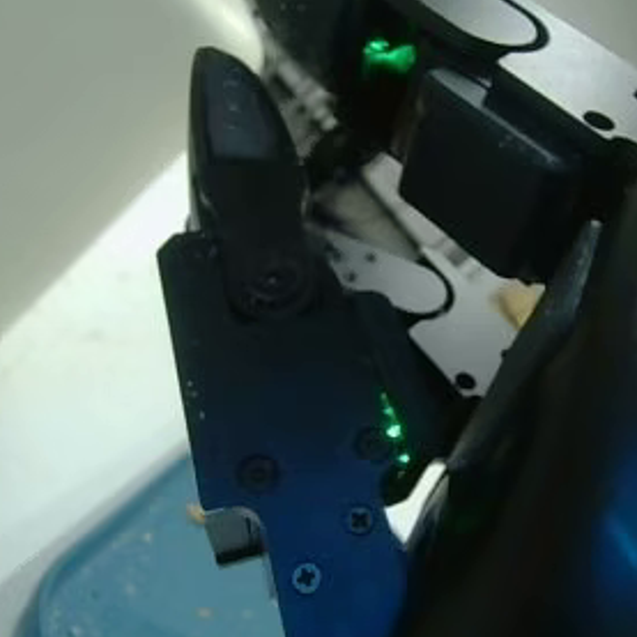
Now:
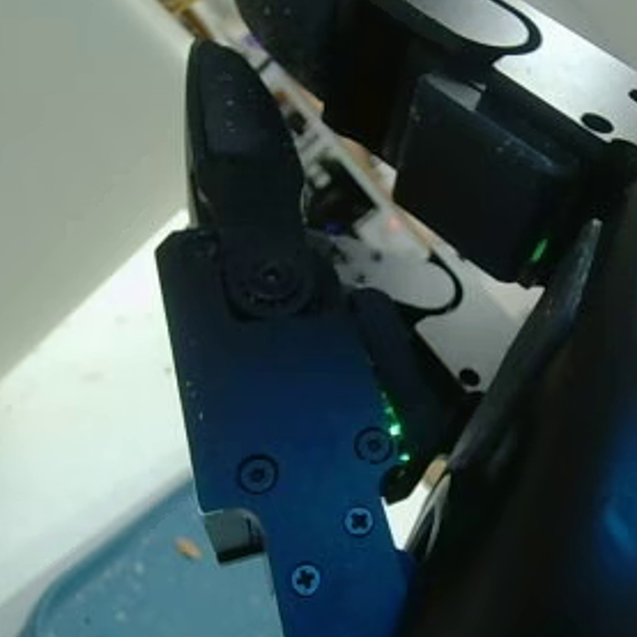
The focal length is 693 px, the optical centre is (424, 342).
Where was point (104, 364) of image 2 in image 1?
[106, 323]
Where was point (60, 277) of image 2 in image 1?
[50, 237]
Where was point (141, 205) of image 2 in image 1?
[134, 157]
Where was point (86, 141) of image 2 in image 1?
[69, 85]
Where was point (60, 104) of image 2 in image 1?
[39, 42]
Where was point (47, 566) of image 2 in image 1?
[51, 540]
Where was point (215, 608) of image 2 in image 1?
[227, 576]
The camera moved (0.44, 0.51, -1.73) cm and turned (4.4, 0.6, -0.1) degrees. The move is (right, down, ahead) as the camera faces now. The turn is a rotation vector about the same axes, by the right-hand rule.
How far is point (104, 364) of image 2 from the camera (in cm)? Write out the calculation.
In image 1: (106, 323)
Lens distortion: small
Corrected for the turn = (106, 323) rotated by (-4.4, -0.6, 0.1) degrees = (97, 376)
Disparity in y = 376 - 364 = 12 px
Pixels from centre = 376 - 342 = 34 px
Depth = (focal length * move down - pixels from centre * move ahead) / disparity = (693 * 0.51 - 34 * (-1.73)) / 12 = (353.43 - (-58.82)) / 12 = 412.25 / 12 = 34.4 cm
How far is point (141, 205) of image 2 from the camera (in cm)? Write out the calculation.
In image 1: (134, 157)
Lens distortion: small
Corrected for the turn = (134, 157) rotated by (-4.4, -0.6, 0.1) degrees = (131, 212)
Disparity in x = 131 - 141 = -10 px
Pixels from centre = 131 - 424 = -293 px
Depth = (focal length * move right - pixels from centre * move ahead) / disparity = (693 * 0.44 - (-293) * (-1.73)) / (-10) = (304.92 - 506.89) / (-10) = -201.97 / (-10) = 20.2 cm
